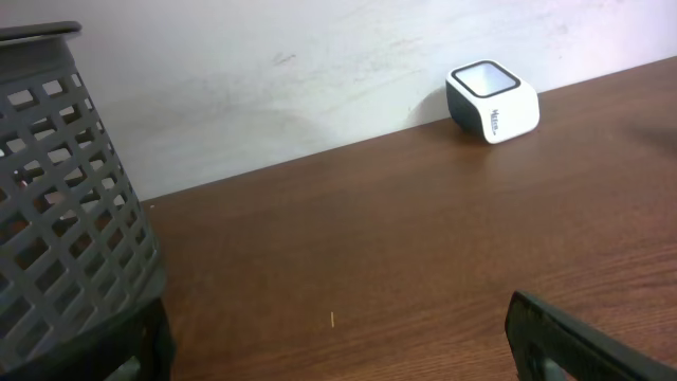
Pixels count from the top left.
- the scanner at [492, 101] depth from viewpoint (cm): 47.1
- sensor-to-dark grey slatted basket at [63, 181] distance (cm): 27.8
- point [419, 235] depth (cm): 36.9
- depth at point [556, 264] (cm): 29.2
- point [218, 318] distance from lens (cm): 33.9
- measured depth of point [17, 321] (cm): 22.2
